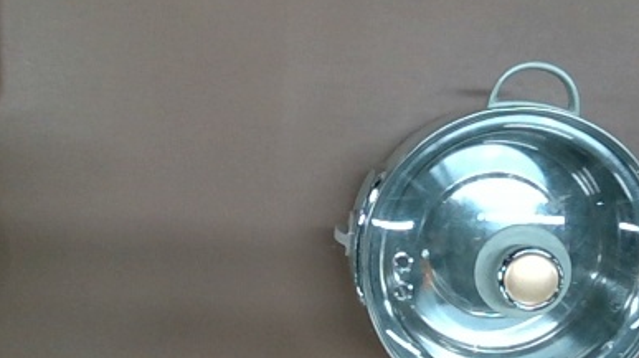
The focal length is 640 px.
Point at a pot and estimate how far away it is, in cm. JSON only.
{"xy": [509, 236], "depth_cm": 46.5}
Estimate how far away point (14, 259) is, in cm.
61.2
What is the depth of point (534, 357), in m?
0.550
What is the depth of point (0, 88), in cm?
59.7
